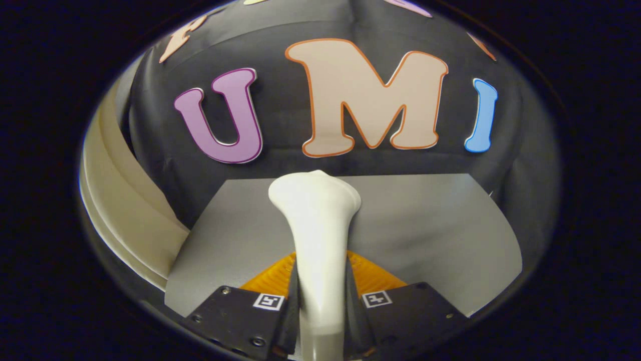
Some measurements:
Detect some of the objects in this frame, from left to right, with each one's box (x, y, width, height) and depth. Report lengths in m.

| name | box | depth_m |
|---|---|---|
| purple letter cutout | [174, 68, 88, 95] | 0.238 |
| beige letter cutout | [285, 39, 163, 118] | 0.239 |

